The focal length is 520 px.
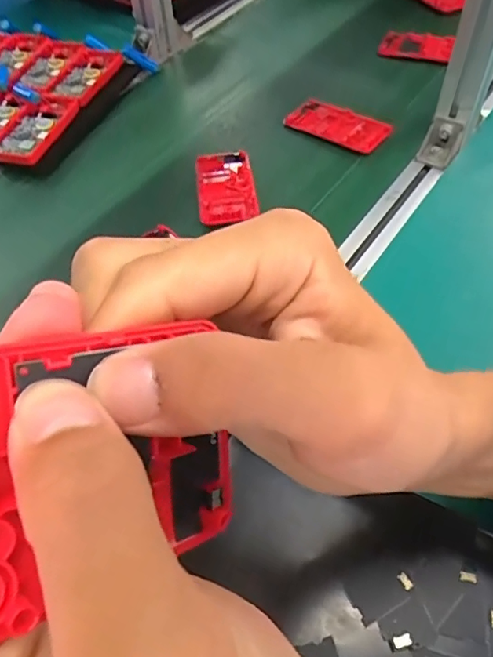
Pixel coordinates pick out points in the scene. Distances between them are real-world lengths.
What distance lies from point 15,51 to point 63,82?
0.131 m

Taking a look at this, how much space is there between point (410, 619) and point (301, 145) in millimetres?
515

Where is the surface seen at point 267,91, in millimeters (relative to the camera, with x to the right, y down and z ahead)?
(28, -314, 685)

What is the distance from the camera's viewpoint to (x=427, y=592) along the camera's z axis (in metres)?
0.321

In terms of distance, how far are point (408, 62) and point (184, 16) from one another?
581 mm

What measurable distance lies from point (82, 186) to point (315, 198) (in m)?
0.295

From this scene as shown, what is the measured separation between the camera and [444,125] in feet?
1.894

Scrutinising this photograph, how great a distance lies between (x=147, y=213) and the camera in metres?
0.716

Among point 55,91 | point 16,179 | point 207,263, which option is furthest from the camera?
point 55,91

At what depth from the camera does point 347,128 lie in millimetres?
624

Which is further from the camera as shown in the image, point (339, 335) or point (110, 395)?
point (339, 335)

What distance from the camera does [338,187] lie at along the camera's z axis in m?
0.629

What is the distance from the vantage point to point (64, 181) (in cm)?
63.7

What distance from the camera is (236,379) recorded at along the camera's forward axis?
110 millimetres

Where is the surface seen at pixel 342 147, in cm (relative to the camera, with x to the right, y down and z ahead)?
(11.2, -21.2, 60.6)

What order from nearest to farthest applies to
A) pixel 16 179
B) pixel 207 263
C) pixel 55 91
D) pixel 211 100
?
pixel 207 263
pixel 16 179
pixel 55 91
pixel 211 100

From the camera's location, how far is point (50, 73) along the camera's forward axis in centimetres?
71.0

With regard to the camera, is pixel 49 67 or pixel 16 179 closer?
pixel 16 179

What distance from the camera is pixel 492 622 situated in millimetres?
316

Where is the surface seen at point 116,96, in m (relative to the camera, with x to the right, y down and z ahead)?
(-0.177, -0.317, 0.705)

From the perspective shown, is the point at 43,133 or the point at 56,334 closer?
the point at 56,334

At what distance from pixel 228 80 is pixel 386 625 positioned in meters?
0.765

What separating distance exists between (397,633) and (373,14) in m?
0.938
